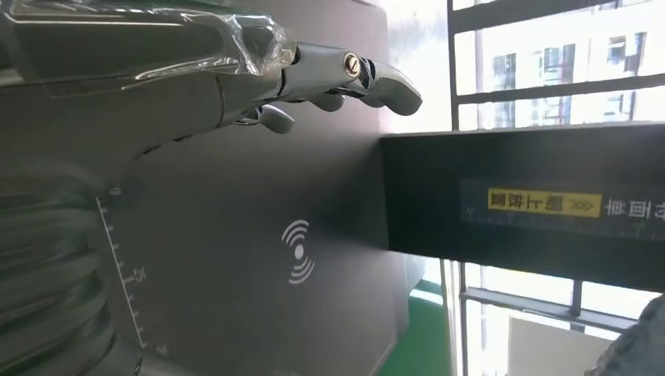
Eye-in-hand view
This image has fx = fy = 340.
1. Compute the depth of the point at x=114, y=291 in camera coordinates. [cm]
16.4 centimetres
